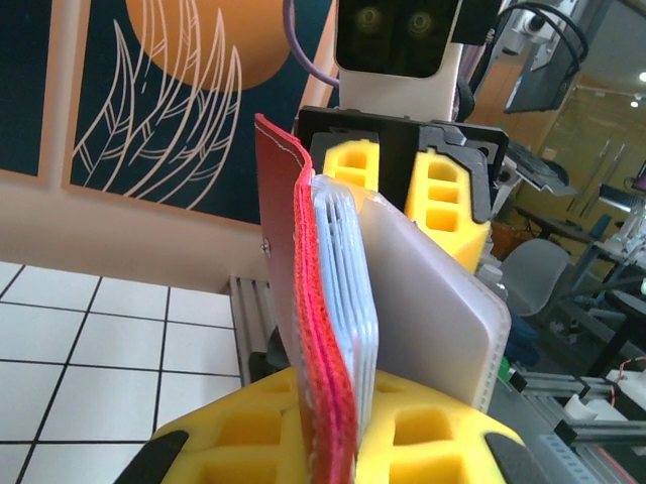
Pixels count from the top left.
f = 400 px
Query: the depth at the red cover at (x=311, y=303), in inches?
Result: Roughly 2.5 inches from the viewpoint.
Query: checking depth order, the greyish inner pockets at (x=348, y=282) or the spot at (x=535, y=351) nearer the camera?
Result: The nearer one is the greyish inner pockets at (x=348, y=282).
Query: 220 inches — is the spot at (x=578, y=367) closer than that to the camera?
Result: Yep.
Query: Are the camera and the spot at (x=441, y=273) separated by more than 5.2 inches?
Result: Nope.
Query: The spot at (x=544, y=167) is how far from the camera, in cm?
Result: Depth: 79.6 centimeters.
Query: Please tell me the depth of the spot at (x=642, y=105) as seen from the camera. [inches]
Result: It's 141.5 inches away.
